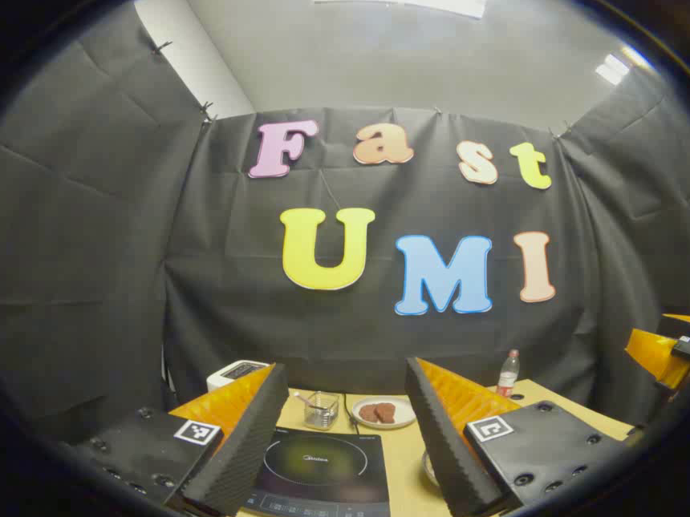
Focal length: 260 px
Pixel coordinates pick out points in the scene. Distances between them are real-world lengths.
A straight line from point x=290, y=245 to point x=414, y=185 would be 55.5 centimeters long.
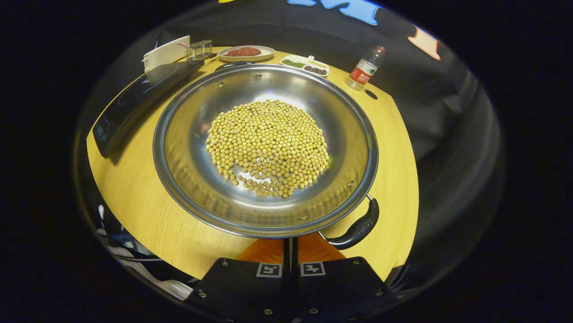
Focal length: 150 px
A straight line from the plastic bottle at x=365, y=67 to the divided dish at x=305, y=65 would be 19.0 centimeters long.
